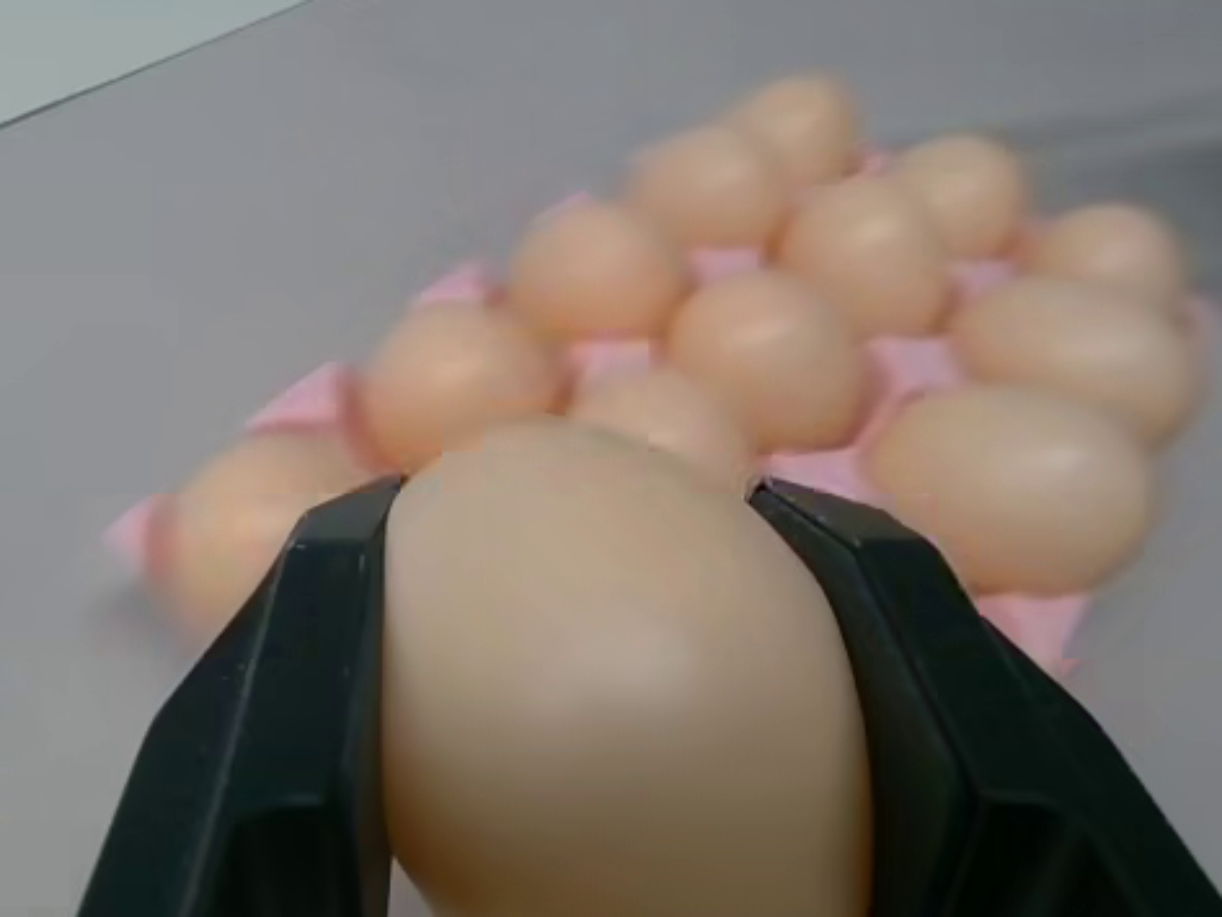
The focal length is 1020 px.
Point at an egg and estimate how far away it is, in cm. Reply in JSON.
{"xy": [1032, 489], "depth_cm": 16.7}
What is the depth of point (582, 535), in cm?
7.6
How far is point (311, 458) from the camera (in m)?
0.167
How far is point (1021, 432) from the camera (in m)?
0.170
